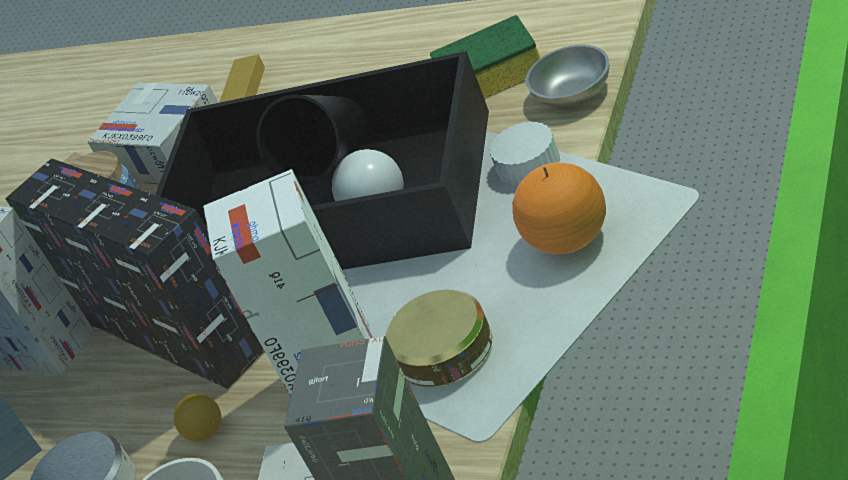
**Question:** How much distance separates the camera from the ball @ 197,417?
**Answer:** about 1.24 meters

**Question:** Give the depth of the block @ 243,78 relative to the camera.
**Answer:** about 1.65 meters

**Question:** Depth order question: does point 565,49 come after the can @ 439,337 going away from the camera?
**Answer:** yes

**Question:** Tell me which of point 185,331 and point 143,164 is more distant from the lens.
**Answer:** point 143,164

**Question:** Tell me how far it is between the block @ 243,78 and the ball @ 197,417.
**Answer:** about 0.52 meters

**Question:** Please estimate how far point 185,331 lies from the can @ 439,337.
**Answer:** about 0.22 meters

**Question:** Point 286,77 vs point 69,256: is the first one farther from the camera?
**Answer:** yes

